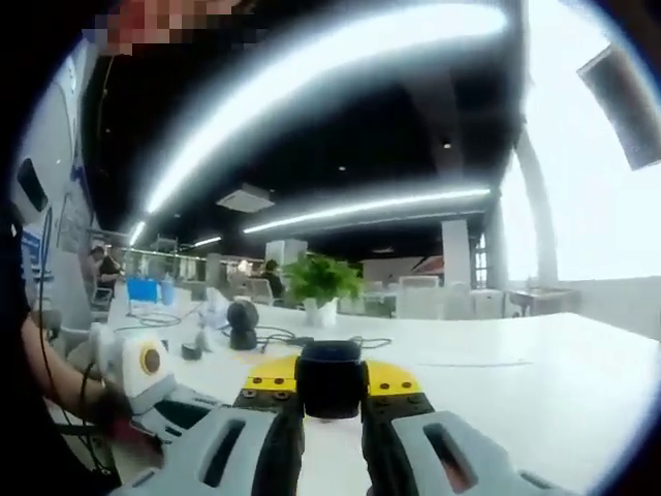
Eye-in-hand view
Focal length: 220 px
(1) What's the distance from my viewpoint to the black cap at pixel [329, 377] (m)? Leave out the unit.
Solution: 0.09
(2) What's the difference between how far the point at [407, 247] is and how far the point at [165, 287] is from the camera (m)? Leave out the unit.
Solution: 3.91
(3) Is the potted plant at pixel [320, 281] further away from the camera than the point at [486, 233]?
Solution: no
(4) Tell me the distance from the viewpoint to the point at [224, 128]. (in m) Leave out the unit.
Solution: 1.94
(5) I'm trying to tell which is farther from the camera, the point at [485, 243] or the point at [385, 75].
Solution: point at [485, 243]
